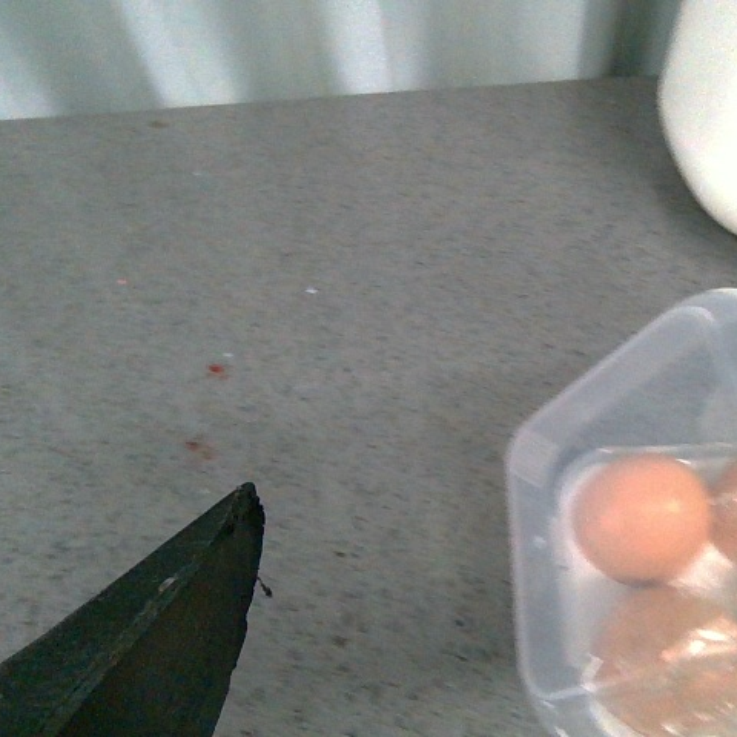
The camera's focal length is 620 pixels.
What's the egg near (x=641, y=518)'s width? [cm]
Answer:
I'd put it at 4.0 cm.
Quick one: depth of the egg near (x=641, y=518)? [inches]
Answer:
It's 7.1 in away.
